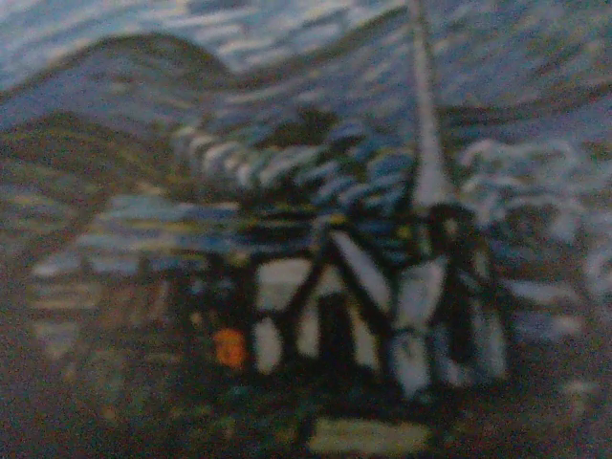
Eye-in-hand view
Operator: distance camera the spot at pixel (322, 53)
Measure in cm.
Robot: Around 11.0 centimetres.
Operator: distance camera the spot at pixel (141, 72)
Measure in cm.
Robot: Around 10.9 centimetres.
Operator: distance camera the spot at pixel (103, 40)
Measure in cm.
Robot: Around 11.1 centimetres.
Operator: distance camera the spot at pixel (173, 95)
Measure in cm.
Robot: Around 10.9 centimetres.
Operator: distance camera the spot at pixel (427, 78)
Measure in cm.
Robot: Around 11.0 centimetres.
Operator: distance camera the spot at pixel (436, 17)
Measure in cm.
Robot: Around 11.0 centimetres.
